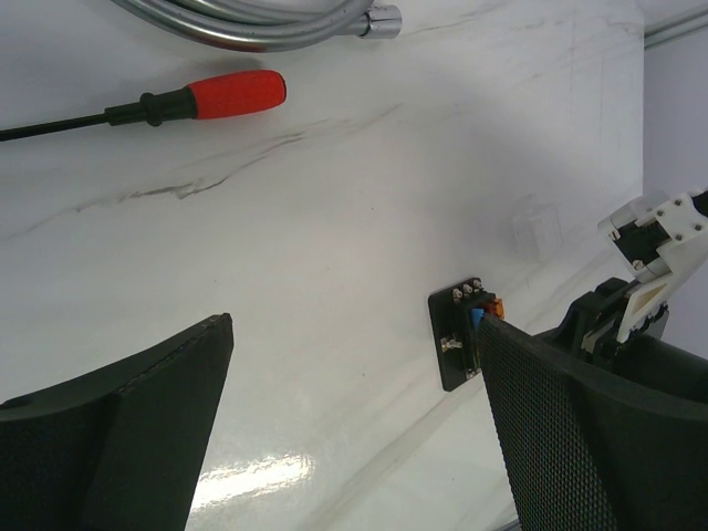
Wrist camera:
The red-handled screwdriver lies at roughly 24 cm from the camera.
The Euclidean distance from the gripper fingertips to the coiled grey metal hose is 18 cm.
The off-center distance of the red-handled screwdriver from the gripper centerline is 5 cm left.
